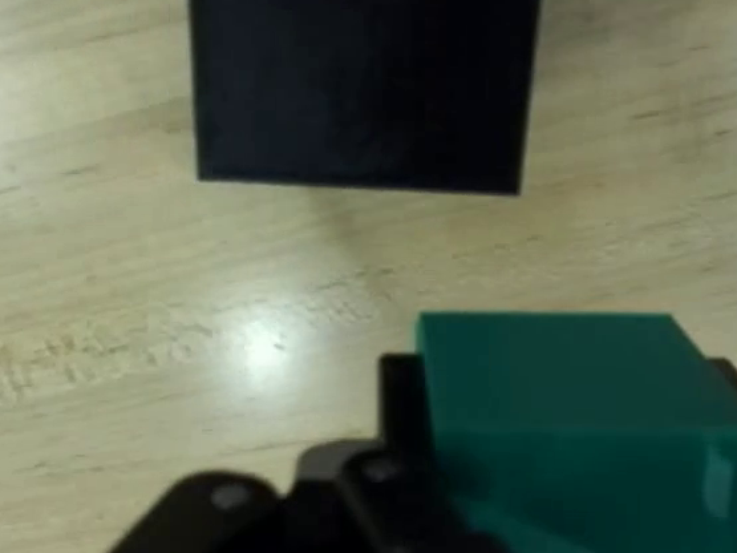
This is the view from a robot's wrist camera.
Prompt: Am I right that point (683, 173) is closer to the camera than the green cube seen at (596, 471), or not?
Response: no

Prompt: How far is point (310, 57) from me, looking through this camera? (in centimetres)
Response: 18.9 centimetres

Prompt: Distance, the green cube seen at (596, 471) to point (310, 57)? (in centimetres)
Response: 9.9 centimetres

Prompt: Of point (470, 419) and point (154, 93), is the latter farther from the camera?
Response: yes

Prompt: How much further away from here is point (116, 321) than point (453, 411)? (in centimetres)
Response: 16.4 centimetres

